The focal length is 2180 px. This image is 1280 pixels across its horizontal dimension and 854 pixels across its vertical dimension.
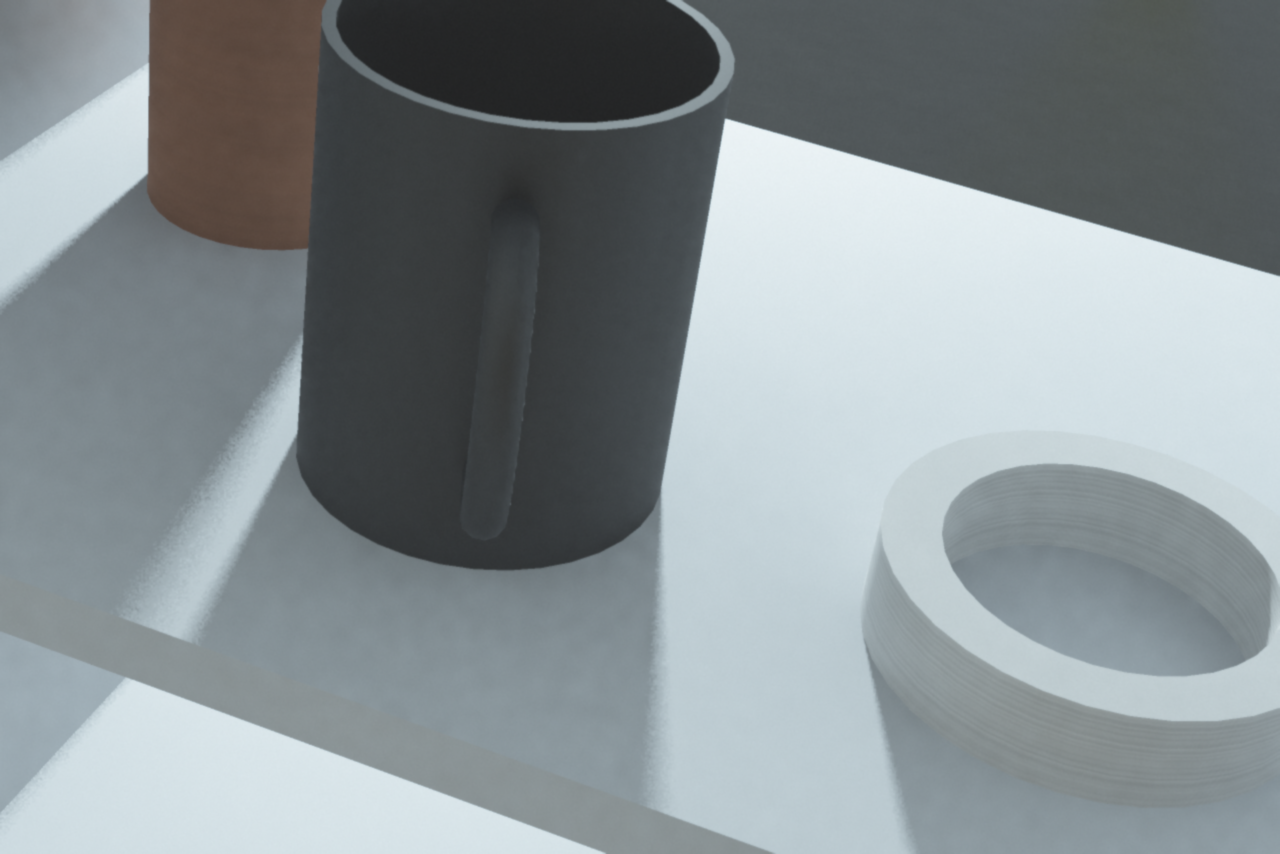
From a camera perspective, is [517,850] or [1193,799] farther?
[517,850]

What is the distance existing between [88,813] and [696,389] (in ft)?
1.001

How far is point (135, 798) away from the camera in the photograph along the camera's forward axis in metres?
0.751

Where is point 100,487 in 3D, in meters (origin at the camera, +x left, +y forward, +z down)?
(0.122, 0.494, 0.014)

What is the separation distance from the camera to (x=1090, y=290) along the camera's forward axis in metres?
0.636

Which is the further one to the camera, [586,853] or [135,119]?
[586,853]

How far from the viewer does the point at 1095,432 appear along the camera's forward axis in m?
0.572

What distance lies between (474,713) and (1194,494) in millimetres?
180

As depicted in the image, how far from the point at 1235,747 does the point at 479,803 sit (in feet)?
0.511

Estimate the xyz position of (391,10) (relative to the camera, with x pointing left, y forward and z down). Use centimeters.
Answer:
(5.6, 48.9, -9.3)

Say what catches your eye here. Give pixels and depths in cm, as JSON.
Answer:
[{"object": "mug", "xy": [514, 203], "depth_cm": 43.2}]

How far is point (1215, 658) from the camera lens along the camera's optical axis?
498 millimetres

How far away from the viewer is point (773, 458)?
1.775 feet

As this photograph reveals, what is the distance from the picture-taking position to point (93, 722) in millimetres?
779

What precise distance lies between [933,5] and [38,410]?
9.172 ft

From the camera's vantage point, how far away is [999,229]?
2.167 feet

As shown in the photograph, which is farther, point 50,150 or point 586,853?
point 586,853

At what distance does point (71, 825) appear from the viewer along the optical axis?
28.98 inches
